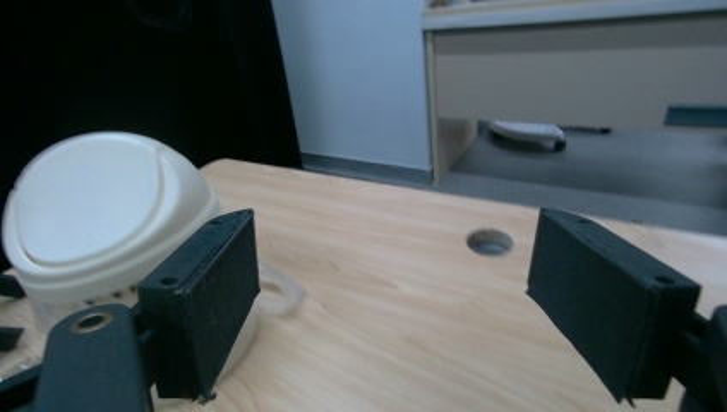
In camera coordinates, point x=556, y=35 has a depth of 1.21 m.
A straight line from point x=446, y=134 to point x=552, y=153 would be 0.56 m long.
The distance from point x=333, y=96 to point x=319, y=26 is 0.31 m.
